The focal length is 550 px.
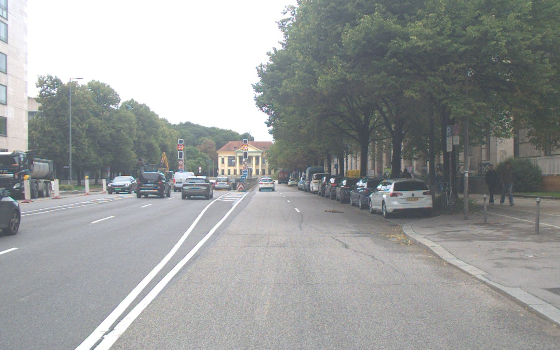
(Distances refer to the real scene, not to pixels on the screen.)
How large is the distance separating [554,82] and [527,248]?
1080cm

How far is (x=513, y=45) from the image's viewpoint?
610 inches

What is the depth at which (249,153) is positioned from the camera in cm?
6915

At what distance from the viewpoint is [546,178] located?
35.6 metres

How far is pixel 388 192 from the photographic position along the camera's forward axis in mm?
21089

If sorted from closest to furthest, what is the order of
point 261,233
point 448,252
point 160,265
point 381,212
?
point 160,265, point 448,252, point 261,233, point 381,212

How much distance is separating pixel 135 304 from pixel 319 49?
14487mm

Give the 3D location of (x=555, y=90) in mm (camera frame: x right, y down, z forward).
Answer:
(9552, -2790, 19042)

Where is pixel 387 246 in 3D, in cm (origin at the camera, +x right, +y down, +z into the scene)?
(237, 152, 1214)

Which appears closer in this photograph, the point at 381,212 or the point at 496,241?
the point at 496,241

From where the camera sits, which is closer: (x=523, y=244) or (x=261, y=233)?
(x=523, y=244)

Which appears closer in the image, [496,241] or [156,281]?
[156,281]

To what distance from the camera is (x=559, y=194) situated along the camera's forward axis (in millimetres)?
29438

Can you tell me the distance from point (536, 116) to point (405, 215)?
5830mm

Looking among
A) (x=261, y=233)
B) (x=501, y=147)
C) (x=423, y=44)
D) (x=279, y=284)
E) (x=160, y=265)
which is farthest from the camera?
(x=501, y=147)

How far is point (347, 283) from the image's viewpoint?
7897mm

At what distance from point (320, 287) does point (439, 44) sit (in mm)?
11157

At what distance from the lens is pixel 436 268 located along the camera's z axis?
30.2 feet

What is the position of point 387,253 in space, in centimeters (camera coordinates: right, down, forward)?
(217, 150, 1114)

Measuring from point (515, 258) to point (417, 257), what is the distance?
1.72 metres

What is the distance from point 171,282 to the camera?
7.76 meters

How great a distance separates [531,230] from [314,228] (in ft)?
19.3

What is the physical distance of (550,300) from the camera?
6.59 m
